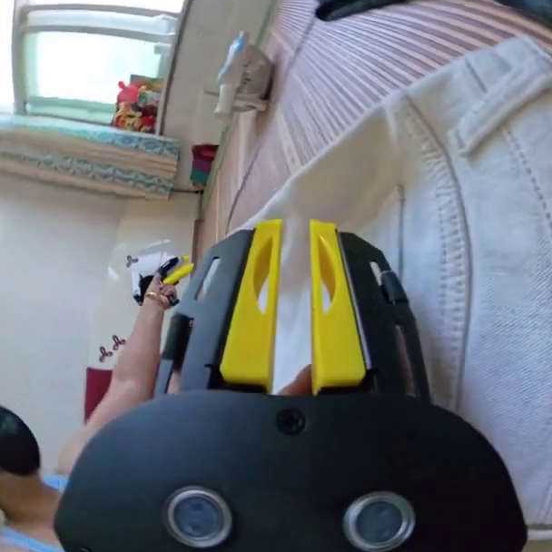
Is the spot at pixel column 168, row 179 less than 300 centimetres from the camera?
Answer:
yes
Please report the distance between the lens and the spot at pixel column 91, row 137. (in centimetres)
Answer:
~158.9 centimetres
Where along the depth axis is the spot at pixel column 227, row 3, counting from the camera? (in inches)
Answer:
~38.6 inches
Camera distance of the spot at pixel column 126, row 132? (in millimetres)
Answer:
~1691 millimetres
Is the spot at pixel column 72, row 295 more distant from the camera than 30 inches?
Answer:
yes
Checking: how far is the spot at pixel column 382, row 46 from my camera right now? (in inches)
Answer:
~7.7 inches
